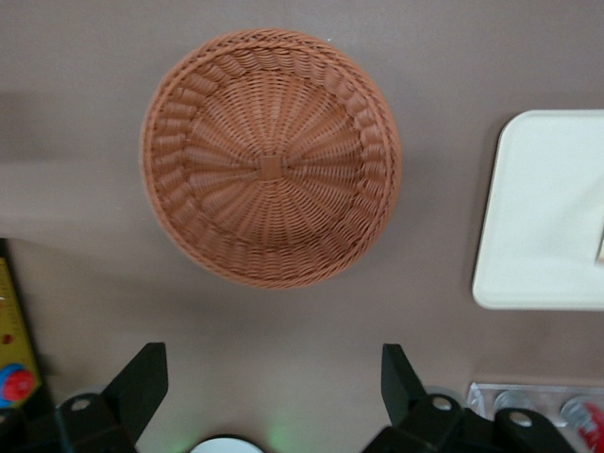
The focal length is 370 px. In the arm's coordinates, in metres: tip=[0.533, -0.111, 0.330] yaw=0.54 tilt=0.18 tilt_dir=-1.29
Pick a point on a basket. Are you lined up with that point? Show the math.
Basket: pixel (272, 156)
Where the gripper would land: (304, 188)
Gap right in the picture ≈ -0.039 m
Gap up in the picture ≈ 0.041 m
Picture right, in the arm's axes = (cos(yaw), sin(yaw)) = (cos(0.54), sin(0.54)) = (0.858, 0.514)
Picture up, in the arm's axes = (-sin(yaw), cos(yaw)) = (-0.514, 0.858)
Move = gap right × picture right + gap up × picture up = -0.039 × (0.858, 0.514) + 0.041 × (-0.514, 0.858) = (-0.055, 0.015) m
Target = tip + move = (0.533, -0.111) + (-0.055, 0.015) = (0.478, -0.096) m
Distance to move = √((-0.055)² + 0.015²) = 0.057 m
Lined up (within 0.02 m)? 0.057 ≥ 0.02, so no
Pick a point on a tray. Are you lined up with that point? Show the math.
Tray: pixel (538, 208)
Where the gripper would land: (304, 188)
Gap right in the picture ≈ 0.300 m
Gap up in the picture ≈ -0.028 m
Picture right, in the arm's axes = (cos(yaw), sin(yaw)) = (cos(0.54), sin(0.54)) = (0.858, 0.514)
Picture up, in the arm's axes = (-sin(yaw), cos(yaw)) = (-0.514, 0.858)
Move = gap right × picture right + gap up × picture up = 0.300 × (0.858, 0.514) + (-0.028) × (-0.514, 0.858) = (0.272, 0.130) m
Target = tip + move = (0.533, -0.111) + (0.272, 0.130) = (0.805, 0.019) m
Distance to move = √(0.272² + 0.130²) = 0.301 m
Lined up (within 0.02 m)? 0.301 ≥ 0.02, so no
